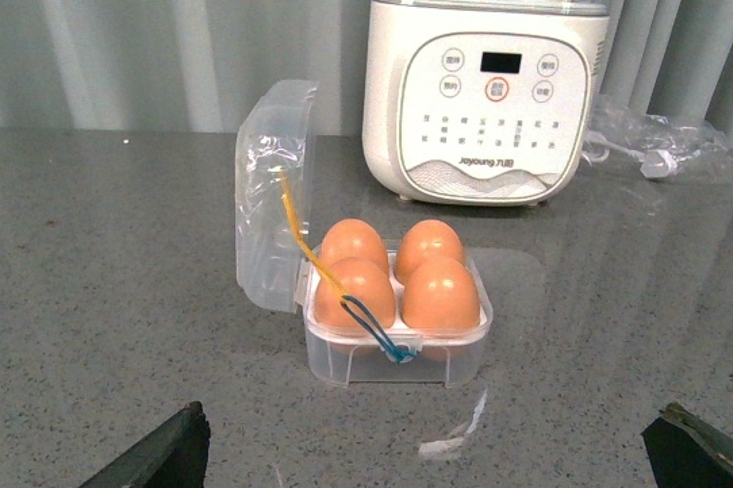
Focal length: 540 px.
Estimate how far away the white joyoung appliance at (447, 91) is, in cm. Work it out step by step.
Real size: about 18.8 cm
Opposite edges: (367, 91), (593, 91)
Size in pixels = 593 - 367 = 226 px
Depth = focal length * real size / size in pixels = 540 * 18.8 / 226 = 44.9 cm
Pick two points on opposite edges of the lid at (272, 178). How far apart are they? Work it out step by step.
Real size: about 10.9 cm
Opposite edges: (264, 307), (278, 83)
Size in pixels = sqrt((278 - 264)^2 + (307 - 83)^2) = 224 px
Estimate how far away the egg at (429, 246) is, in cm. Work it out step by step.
Real size: about 3.8 cm
Opposite edges: (396, 259), (457, 236)
Size in pixels = sqrt((457 - 396)^2 + (259 - 236)^2) = 65 px
Depth = focal length * real size / size in pixels = 540 * 3.8 / 65 = 31.6 cm
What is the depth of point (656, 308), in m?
0.38
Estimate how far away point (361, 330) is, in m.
0.27
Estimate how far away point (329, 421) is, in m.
0.27
